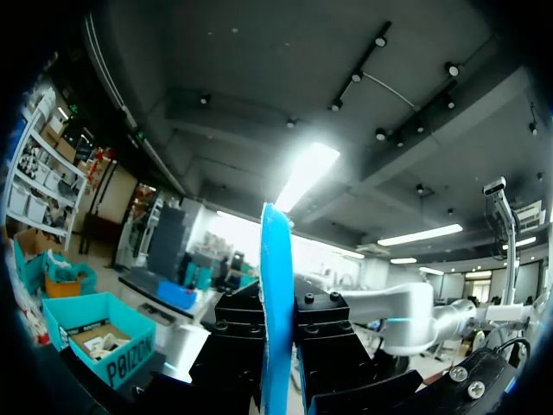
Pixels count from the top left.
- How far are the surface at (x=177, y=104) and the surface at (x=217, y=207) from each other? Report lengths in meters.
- Roughly 2.89 m.
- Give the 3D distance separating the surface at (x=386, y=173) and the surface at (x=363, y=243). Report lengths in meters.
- Roughly 3.15 m.
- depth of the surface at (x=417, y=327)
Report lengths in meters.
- Roughly 0.26 m.
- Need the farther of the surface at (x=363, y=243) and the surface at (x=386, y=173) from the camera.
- The surface at (x=363, y=243).
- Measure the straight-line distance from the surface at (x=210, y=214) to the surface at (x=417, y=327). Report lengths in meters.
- Roughly 5.05 m.
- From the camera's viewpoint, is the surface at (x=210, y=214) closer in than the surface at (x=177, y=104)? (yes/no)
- No.
